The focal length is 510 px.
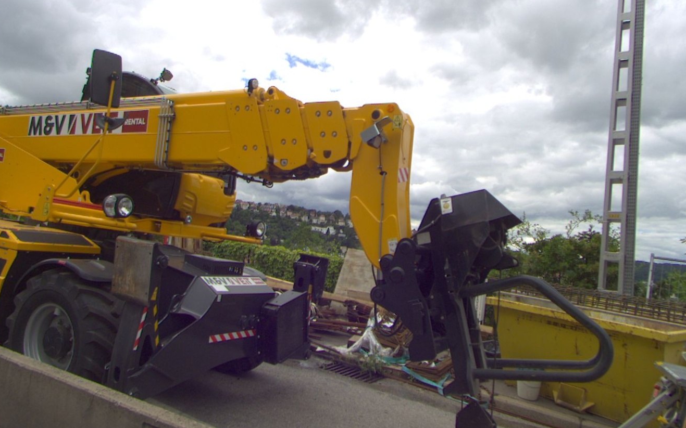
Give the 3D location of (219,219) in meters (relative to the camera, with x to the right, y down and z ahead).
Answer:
(-1.39, 0.06, 5.73)

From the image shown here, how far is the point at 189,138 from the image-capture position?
4.50 m

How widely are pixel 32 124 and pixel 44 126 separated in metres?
0.21

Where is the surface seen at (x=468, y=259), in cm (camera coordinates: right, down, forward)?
(79, 28, 330)

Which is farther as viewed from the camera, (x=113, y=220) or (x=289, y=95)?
(x=289, y=95)

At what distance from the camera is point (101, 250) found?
4546 mm

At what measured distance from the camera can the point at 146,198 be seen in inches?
208

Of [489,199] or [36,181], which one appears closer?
[489,199]

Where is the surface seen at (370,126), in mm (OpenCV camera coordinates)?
(201, -628, 3847)

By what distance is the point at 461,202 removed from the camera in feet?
11.0

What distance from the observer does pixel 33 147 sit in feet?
17.8

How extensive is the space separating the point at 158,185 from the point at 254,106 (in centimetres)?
165

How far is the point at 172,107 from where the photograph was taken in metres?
4.52

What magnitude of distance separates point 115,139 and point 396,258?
307 centimetres

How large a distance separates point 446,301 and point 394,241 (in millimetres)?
557

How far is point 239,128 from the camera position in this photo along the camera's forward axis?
13.9ft

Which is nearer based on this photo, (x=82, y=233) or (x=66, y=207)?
(x=66, y=207)

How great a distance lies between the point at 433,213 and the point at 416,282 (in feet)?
1.74

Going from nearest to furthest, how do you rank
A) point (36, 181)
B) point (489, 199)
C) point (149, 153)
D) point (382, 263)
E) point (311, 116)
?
1. point (489, 199)
2. point (382, 263)
3. point (311, 116)
4. point (149, 153)
5. point (36, 181)

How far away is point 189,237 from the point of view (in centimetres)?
529

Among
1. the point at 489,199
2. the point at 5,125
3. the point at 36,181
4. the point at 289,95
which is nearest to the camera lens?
the point at 489,199

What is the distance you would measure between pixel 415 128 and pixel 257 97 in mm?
1364

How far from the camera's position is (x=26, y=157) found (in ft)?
17.4
